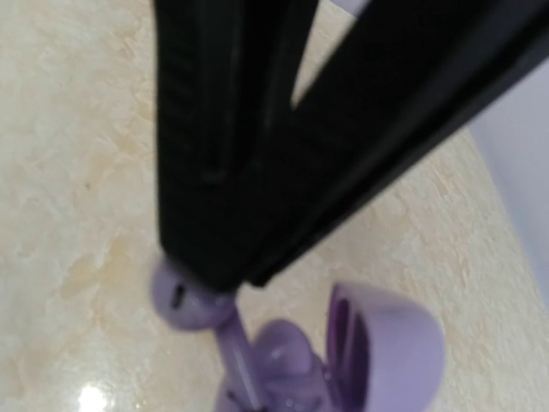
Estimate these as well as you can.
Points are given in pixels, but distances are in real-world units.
The Euclidean distance from point 186,231 to point 479,30 measures 4.4 cm.
When point 425,295 and point 483,245 are compared by distance to the camera, the closer is point 425,295.
Between point 479,30 and point 386,194, the object deeper in the scene is point 386,194.
Point 425,295 and point 483,245 are 18.2 cm apart.
Of point 186,231 and point 350,249, nearest the camera position is point 186,231.
